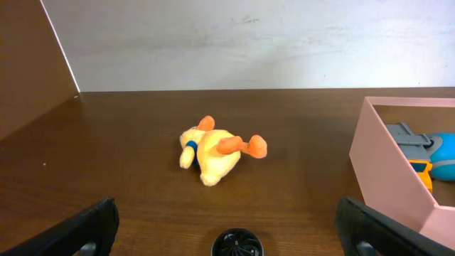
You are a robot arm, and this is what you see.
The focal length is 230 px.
Right now, the blue ball @ <441, 150> is 315 mm from the gripper tips.
The distance from the camera to the plush duck @ <212, 146> is 322 mm.
For alignment with the plush duck @ <212, 146>, the direction of travel is left.
